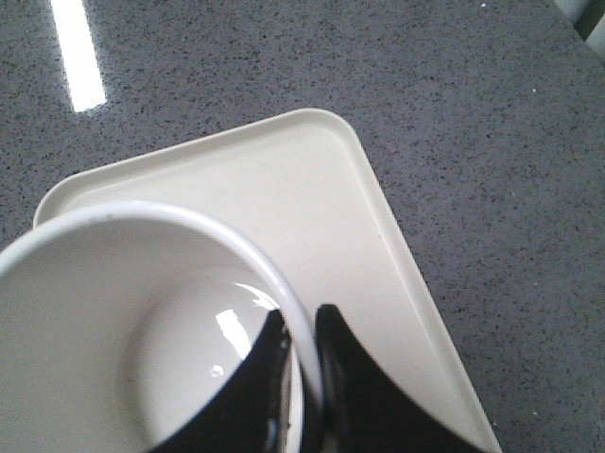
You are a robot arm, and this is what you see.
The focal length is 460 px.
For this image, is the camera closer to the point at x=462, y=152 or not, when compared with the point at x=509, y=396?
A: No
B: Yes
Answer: A: No
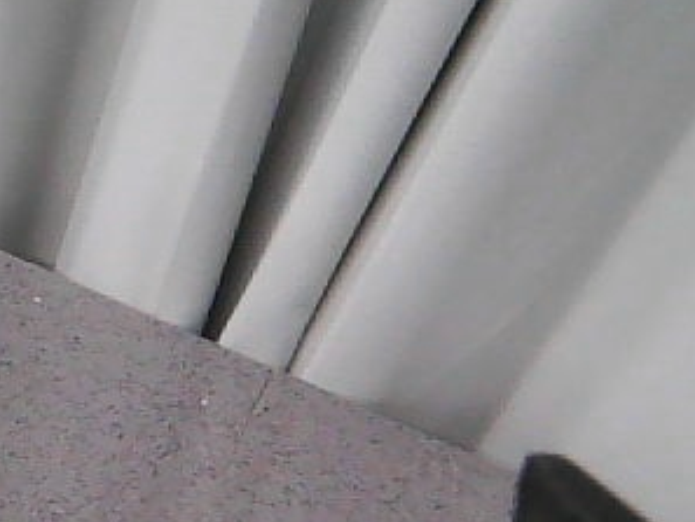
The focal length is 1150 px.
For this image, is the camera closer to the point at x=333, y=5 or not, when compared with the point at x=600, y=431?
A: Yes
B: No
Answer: A: Yes
